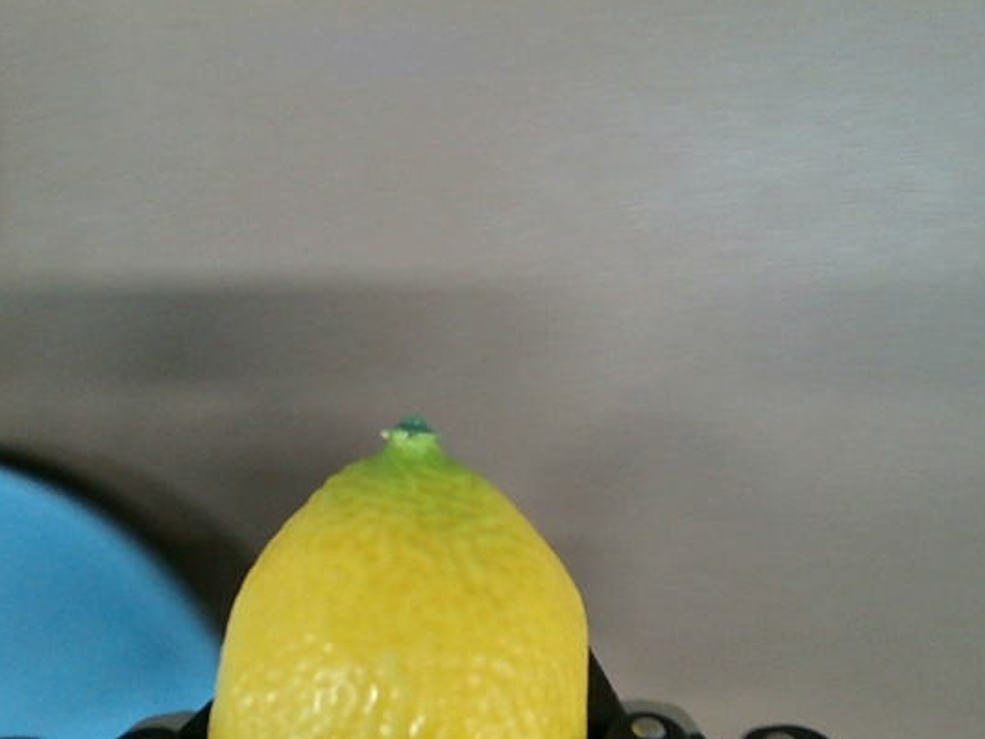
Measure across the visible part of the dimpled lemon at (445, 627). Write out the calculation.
True size: about 5.6 cm
Edges: (228, 627), (584, 627)
Apparent size = 584 - 228 = 356 px
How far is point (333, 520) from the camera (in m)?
0.110
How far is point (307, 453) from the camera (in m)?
0.218
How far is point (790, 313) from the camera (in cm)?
20.2
